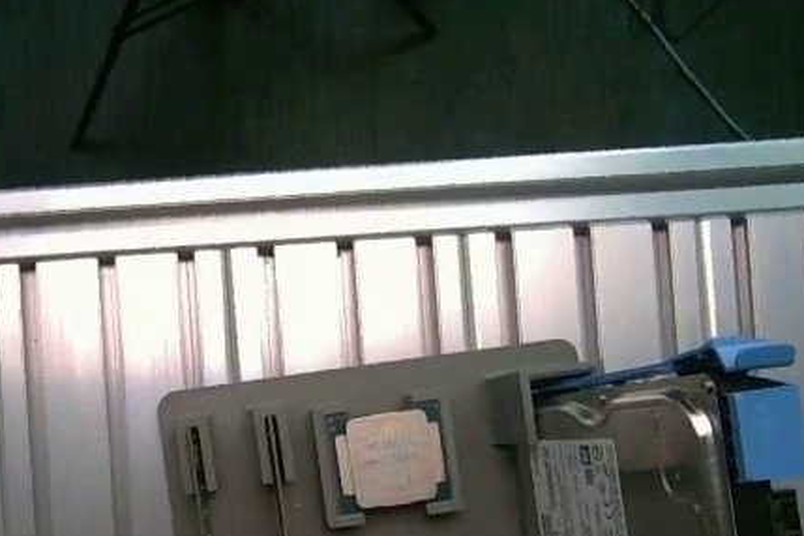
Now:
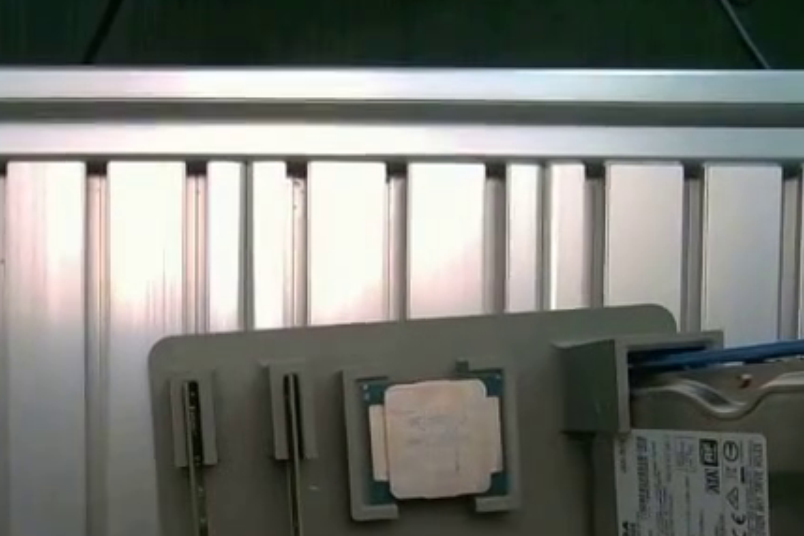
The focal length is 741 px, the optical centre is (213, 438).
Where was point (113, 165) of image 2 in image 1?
[119, 259]
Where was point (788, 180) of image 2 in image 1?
[658, 233]
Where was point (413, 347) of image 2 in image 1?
[367, 387]
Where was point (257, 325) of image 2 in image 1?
[243, 377]
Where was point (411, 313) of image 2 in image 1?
[365, 359]
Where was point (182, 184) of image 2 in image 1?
[175, 269]
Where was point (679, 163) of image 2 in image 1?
[569, 226]
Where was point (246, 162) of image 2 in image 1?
[224, 249]
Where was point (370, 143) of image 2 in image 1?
[321, 227]
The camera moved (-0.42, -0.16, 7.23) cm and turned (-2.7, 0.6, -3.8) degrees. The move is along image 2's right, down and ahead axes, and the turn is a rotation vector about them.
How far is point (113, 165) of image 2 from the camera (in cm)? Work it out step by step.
Match in image 1: (119, 259)
Lens distortion: small
Corrected for the turn = (119, 259) rotated by (2.7, -0.6, 3.8) degrees = (123, 215)
Shift in y = 215 − 165 = 50 px
Pixels from centre = 215 − 438 = -223 px
Depth = (focal length × move down − pixels from centre × move ahead) / shift = (741 × (-0.16) − (-223) × 7.23) / 50 = (-118.56 − (-1612.29)) / 50 = 1493.73 / 50 = 29.9 cm
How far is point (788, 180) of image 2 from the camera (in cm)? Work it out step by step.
Match in image 1: (658, 233)
Lens distortion: too large to triangulate
Depth ≈ 29.8 cm
